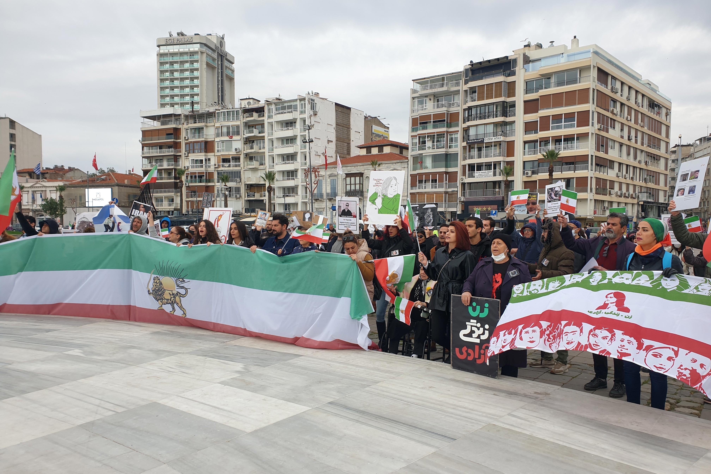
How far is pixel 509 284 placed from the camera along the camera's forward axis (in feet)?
19.1

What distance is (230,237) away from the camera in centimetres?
958

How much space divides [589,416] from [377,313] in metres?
3.40

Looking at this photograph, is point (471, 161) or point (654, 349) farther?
point (471, 161)

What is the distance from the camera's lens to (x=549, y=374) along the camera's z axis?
637 centimetres

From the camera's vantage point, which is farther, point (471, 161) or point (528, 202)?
point (471, 161)

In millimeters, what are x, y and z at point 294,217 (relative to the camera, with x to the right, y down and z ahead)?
(-2265, -729, 18734)

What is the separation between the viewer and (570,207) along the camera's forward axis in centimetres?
880

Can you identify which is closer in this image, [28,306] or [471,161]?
[28,306]

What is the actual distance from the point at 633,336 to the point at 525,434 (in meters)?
1.48

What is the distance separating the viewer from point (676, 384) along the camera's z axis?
617cm

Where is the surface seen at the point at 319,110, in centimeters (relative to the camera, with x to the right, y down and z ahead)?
(-538, -1882, 7506)

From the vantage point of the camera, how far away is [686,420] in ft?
14.9

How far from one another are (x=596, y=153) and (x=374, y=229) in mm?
48459

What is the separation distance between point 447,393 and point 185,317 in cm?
504

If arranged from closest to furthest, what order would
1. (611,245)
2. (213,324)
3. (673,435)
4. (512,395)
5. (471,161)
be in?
1. (673,435)
2. (512,395)
3. (611,245)
4. (213,324)
5. (471,161)

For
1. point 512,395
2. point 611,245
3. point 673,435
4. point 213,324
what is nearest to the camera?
point 673,435

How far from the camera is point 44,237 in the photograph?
9508 millimetres

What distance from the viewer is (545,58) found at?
56094mm

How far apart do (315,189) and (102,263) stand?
59.9 m

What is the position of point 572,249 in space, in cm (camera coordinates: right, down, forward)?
(313, 18, 729)

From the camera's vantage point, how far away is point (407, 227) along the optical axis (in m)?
8.10

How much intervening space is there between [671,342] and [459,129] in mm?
60348
